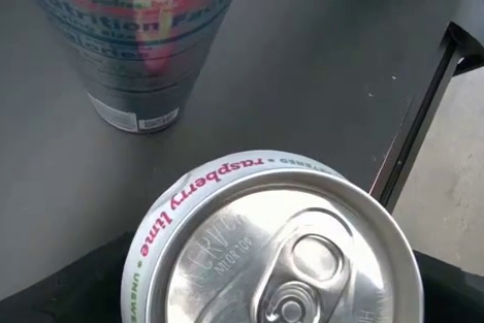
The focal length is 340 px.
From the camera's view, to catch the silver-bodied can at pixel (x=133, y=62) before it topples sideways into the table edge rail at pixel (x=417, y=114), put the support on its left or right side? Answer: Right.
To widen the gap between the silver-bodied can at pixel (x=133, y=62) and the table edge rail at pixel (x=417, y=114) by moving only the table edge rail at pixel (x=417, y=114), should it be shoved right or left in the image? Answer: Right.
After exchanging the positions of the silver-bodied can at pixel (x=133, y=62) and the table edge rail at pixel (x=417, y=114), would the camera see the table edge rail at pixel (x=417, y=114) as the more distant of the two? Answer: No.
